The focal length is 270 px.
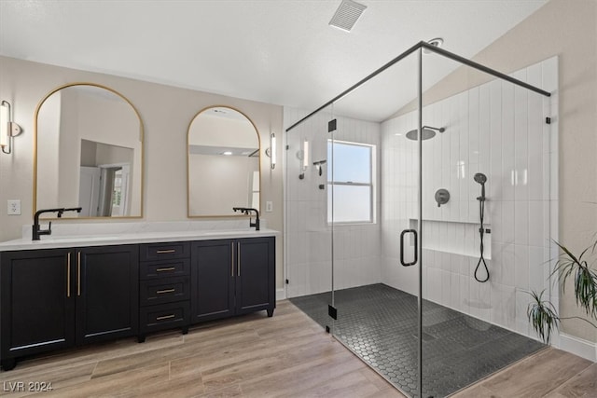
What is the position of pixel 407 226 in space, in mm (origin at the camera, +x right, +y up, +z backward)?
(726, -187, -1809)

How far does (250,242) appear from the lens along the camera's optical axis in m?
2.67

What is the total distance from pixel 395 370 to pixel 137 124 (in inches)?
120

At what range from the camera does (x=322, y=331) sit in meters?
2.47

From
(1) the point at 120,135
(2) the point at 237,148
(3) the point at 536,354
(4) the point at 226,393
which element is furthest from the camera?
(2) the point at 237,148

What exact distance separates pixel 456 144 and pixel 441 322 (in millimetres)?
1216

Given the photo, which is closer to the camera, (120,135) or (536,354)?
(536,354)

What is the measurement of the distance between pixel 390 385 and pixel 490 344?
85 cm

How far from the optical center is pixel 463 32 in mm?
2428

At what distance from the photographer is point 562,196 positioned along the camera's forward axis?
2129mm

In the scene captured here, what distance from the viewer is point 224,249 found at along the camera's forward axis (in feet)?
8.36

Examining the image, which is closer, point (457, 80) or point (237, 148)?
point (457, 80)

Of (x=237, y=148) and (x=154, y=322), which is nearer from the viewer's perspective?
(x=154, y=322)

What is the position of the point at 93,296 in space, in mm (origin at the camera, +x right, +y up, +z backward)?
(-1572, -752, -2078)

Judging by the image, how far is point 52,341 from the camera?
196 centimetres

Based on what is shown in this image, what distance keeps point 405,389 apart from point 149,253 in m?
2.12

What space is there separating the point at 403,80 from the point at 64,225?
10.0ft

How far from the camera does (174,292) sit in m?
2.35

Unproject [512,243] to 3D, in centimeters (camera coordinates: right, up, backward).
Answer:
(169, -35, -213)

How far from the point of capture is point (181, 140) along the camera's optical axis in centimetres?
287

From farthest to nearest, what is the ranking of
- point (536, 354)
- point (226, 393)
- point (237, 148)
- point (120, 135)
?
point (237, 148) > point (120, 135) > point (536, 354) > point (226, 393)

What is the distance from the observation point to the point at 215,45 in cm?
240

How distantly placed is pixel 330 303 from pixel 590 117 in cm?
251
